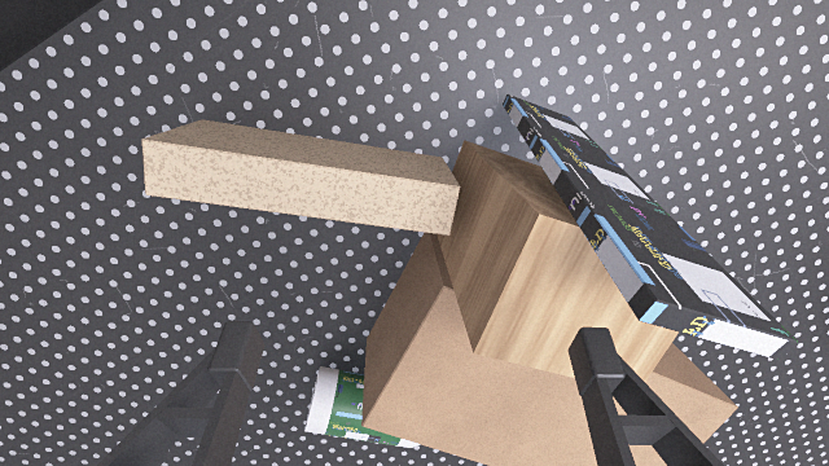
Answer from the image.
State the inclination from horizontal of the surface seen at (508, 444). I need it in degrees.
0
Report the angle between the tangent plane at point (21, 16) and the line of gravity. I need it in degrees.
0
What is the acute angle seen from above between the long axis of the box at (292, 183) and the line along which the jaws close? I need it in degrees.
9
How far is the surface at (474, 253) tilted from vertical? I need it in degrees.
0
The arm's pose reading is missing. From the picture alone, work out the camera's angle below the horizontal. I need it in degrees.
67
